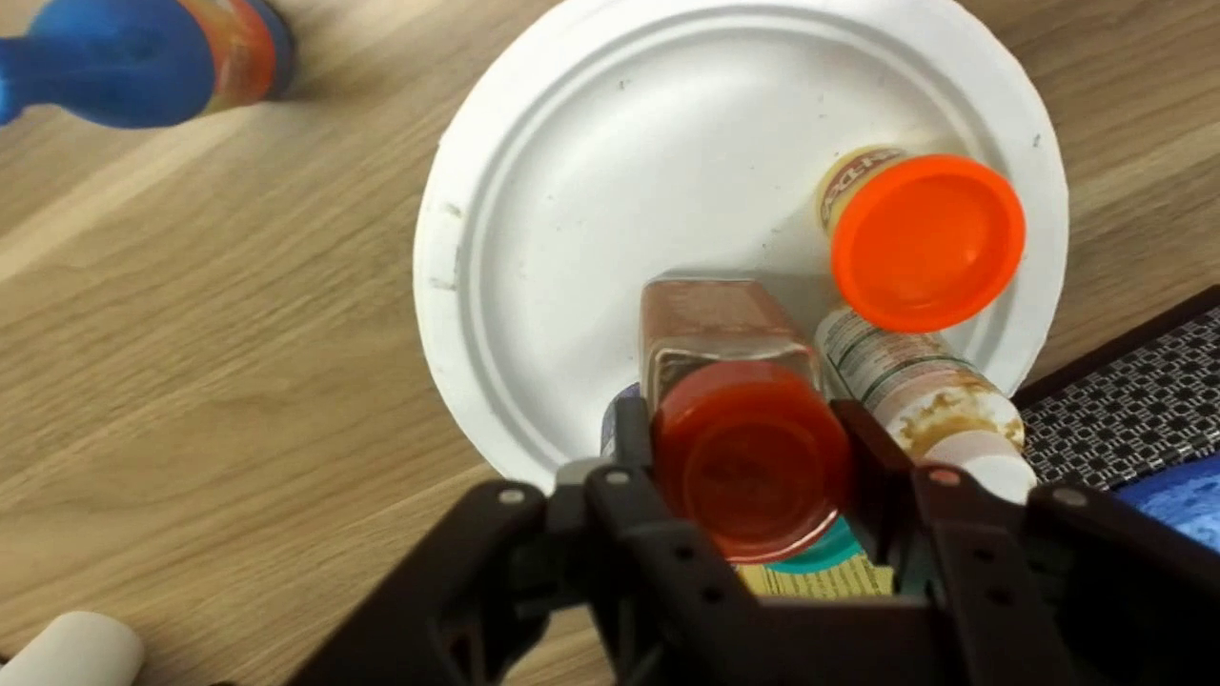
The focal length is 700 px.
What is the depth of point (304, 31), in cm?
22.0
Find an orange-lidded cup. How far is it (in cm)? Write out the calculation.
Position in the image: (924, 243)
Endpoints: (827, 234), (1023, 251)
Span in the image = √((1023 − 827)² + (251 − 234)²) = 197 px
Physical span ≈ 5.3 cm
Distance = focal length × physical span / span in the image = 700 × 5.3 / 197 = 18.8 cm
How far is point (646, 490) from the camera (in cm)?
12.1
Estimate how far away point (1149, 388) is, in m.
0.237
